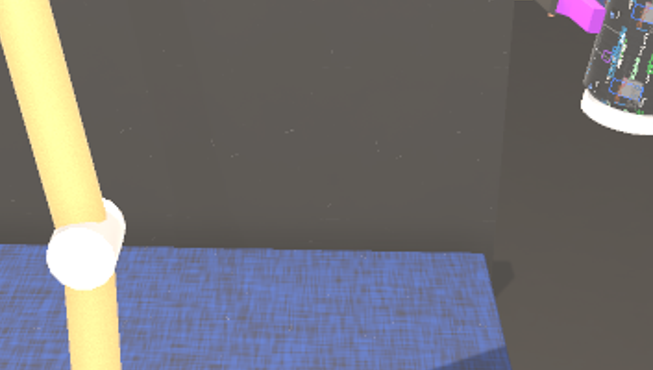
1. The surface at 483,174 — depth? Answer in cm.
About 139 centimetres
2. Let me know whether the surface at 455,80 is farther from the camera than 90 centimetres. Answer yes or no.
Yes
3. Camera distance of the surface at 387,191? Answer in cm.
About 140 centimetres
